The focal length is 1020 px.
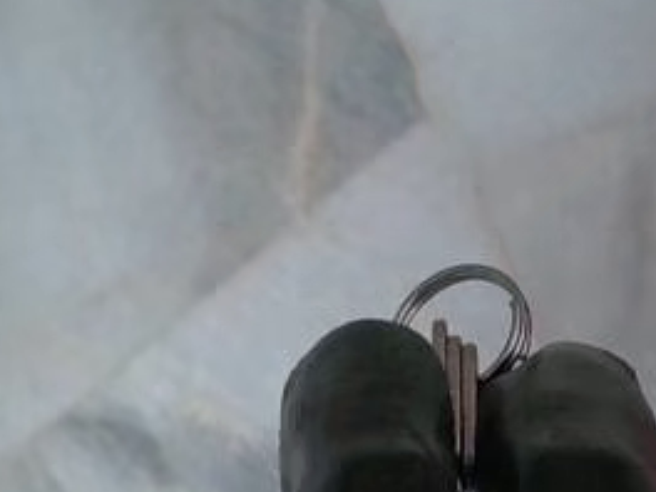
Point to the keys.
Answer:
(460,334)

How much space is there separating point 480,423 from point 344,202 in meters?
0.595

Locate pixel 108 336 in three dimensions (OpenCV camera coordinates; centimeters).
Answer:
(-15.4, 6.5, 71.0)

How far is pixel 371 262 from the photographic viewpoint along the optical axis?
26.51 inches

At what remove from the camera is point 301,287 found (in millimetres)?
682

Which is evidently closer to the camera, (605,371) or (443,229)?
(605,371)

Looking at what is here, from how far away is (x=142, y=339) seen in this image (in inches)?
27.71

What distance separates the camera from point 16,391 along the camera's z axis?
720 millimetres

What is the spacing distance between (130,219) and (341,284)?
15.9 cm

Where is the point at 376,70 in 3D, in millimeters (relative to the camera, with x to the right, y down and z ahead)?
(33, -117, 691)

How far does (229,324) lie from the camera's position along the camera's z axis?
2.267ft

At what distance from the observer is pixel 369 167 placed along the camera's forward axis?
0.683 metres

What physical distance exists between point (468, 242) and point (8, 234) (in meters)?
0.330

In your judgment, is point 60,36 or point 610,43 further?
point 60,36

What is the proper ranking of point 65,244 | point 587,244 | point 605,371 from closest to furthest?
point 605,371
point 587,244
point 65,244

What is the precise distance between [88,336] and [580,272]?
1.123 ft

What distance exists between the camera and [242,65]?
0.713 metres

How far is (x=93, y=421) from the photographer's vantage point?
70.4 centimetres
